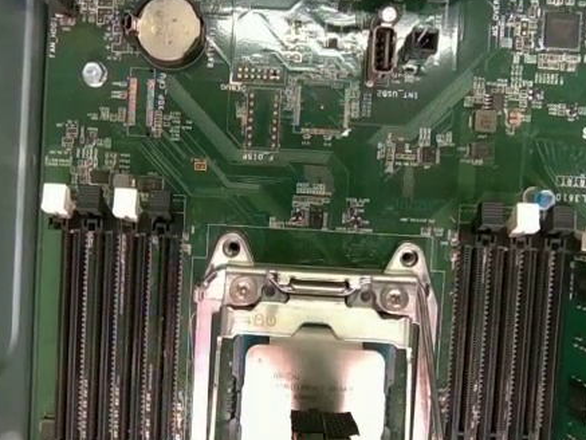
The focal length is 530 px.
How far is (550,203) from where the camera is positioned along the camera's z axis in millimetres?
158

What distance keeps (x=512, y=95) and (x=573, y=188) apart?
3.5 cm

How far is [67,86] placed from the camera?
16.7cm

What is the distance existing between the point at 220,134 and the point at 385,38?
0.058 metres

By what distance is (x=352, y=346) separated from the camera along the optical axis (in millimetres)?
161

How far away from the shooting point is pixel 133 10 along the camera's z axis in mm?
162

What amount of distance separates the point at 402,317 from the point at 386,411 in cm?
3.0

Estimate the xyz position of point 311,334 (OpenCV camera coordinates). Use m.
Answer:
(0.006, 0.035, 0.161)

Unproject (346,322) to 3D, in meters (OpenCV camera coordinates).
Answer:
(0.016, 0.031, 0.161)

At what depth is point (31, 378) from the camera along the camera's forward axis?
169 mm

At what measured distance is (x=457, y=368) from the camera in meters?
0.166

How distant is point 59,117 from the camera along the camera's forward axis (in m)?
0.167

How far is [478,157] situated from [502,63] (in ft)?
0.100

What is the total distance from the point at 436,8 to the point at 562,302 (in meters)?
0.099

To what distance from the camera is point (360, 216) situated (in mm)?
168

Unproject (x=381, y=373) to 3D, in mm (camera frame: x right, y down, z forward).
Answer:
(27, 47, 161)

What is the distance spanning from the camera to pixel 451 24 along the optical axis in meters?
0.167

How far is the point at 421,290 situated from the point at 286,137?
6.4 cm
